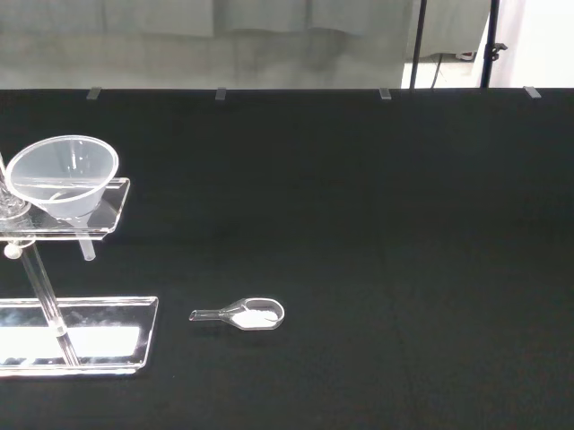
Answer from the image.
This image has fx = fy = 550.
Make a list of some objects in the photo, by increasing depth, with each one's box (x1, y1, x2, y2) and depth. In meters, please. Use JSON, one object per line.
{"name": "clear plastic funnel", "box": [5, 135, 118, 220], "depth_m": 0.495}
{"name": "clear acrylic stand", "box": [0, 156, 158, 377], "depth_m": 0.603}
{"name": "clear plastic scoop", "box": [189, 298, 284, 331], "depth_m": 0.622}
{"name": "grey curtain", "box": [0, 0, 413, 88], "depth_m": 1.201}
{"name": "black metal pole", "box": [481, 0, 500, 88], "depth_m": 1.453}

